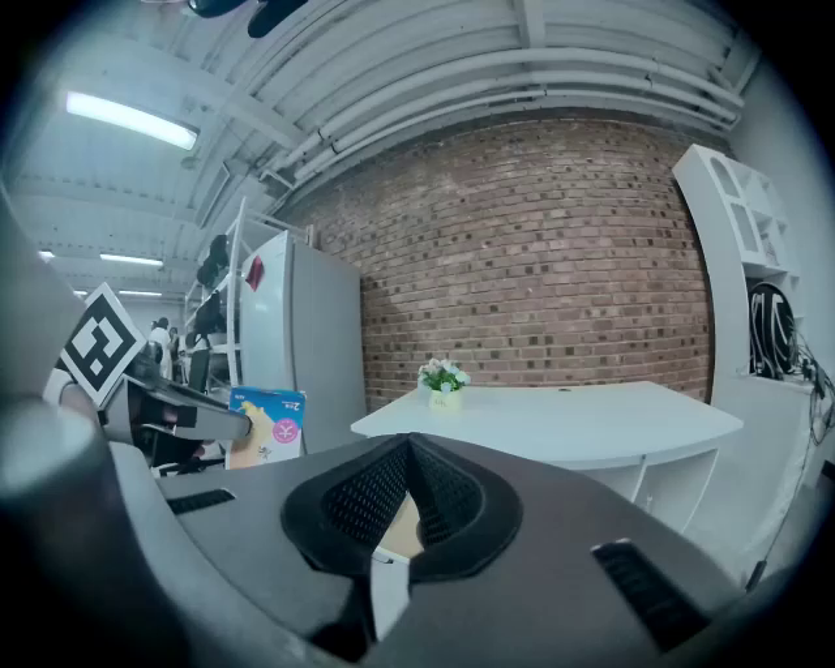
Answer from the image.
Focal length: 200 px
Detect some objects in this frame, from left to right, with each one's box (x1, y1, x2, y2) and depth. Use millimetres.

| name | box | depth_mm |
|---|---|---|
| white refrigerator | [239, 232, 367, 454] | 789 |
| white flower pot | [429, 390, 462, 412] | 660 |

